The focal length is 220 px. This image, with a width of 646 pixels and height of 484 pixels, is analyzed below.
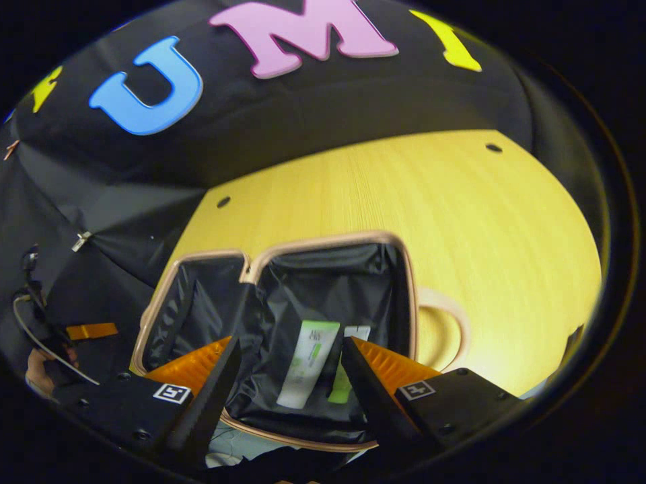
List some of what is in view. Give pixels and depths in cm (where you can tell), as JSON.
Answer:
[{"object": "handle", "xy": [461, 322]}, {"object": "suitcase", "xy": [324, 283], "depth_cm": 32.8}, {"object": "table", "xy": [390, 188], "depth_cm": 43.6}, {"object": "cable", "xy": [51, 353]}]

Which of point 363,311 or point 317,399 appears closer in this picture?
point 317,399

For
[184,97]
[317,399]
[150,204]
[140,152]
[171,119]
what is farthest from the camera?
[150,204]

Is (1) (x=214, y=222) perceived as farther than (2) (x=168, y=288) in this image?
Yes

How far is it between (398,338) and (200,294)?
0.343m

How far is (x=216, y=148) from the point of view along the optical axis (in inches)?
20.24

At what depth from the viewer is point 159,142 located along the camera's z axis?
1.373ft

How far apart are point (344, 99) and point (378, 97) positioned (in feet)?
0.296

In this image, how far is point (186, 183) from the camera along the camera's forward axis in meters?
0.615

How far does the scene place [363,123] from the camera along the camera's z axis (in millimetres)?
502

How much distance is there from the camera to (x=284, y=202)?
52.3 centimetres

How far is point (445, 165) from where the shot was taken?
16.85 inches

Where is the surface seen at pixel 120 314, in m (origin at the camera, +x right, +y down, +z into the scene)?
(-0.806, 0.339, 0.523)

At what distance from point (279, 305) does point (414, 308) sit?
20.5cm

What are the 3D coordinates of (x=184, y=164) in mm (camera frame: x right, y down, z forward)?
(-426, -289, 532)

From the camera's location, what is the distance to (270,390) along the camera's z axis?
0.216 metres

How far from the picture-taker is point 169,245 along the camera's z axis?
689 mm

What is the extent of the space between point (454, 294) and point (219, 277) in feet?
1.283
